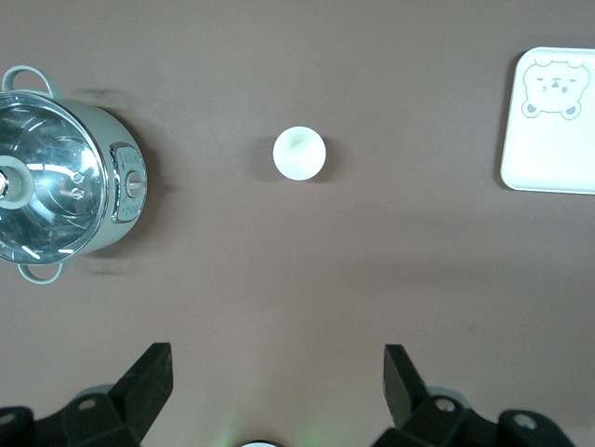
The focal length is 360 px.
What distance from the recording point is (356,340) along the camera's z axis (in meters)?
0.660

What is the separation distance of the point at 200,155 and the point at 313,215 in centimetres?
22.0

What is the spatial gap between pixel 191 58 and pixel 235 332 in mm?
484

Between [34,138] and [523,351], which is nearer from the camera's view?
[34,138]

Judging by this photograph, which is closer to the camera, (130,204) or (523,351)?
(130,204)

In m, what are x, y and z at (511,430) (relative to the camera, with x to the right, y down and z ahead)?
(0.054, 0.052, 0.092)

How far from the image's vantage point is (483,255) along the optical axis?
24.53 inches

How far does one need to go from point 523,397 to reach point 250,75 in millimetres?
756

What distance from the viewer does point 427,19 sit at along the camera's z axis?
56.3cm

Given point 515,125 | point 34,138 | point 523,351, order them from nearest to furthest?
point 34,138 < point 515,125 < point 523,351

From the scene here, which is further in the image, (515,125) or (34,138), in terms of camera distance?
(515,125)

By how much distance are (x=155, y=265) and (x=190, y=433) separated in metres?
0.346

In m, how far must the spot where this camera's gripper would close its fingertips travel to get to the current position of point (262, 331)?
0.522

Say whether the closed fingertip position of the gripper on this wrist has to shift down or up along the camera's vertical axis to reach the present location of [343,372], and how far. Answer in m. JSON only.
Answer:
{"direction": "down", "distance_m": 0.209}

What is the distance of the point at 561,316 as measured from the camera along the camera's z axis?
635 millimetres

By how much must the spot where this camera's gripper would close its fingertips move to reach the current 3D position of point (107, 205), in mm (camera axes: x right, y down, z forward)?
(-263, -94, 342)

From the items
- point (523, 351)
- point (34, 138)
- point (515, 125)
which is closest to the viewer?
point (34, 138)

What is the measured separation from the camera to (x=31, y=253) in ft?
1.760

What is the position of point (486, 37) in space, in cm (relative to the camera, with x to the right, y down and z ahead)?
(29.4, -29.9, 56.4)

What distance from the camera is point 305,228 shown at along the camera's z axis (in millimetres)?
630

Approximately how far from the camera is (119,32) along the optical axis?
588 millimetres

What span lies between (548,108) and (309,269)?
0.472 meters

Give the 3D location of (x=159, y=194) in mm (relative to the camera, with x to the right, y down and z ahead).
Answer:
(-248, -58, 631)

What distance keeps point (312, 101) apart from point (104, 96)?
0.354 m

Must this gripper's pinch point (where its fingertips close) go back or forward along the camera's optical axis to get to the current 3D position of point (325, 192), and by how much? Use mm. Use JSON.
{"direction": "forward", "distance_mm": 453}

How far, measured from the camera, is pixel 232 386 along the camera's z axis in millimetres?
688

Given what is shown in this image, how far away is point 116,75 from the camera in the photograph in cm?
60.0
